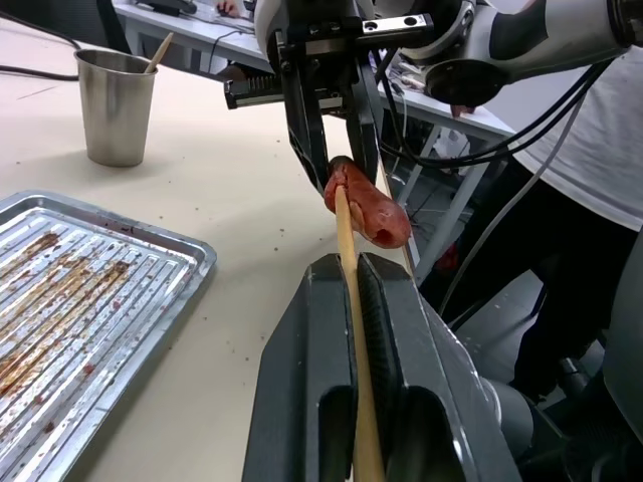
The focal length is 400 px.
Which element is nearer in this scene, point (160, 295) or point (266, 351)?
point (266, 351)

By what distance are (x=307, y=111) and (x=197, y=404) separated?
5.74 inches

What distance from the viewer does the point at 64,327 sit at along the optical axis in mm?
196

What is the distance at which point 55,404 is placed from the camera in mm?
163

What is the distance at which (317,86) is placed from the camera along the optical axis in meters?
0.210

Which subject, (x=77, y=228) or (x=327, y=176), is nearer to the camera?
(x=327, y=176)

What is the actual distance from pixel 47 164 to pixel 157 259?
15.5 cm

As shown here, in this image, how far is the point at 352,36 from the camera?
188 millimetres

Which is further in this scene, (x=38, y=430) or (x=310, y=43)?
(x=310, y=43)

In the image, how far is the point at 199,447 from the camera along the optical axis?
0.166m

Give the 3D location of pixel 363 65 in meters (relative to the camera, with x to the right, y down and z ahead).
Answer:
(0.025, -0.089, 0.196)

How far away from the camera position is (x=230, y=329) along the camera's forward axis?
0.734 ft

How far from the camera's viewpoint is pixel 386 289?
0.243 feet

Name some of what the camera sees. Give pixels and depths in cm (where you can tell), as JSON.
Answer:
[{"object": "wooden skewer", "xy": [353, 264]}, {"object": "cup", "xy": [116, 112], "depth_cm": 32.8}]

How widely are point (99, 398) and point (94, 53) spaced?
29.7 cm

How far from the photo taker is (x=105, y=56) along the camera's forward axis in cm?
34.1

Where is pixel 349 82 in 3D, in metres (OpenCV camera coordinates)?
(0.018, -0.080, 0.196)

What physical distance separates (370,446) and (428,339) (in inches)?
0.78
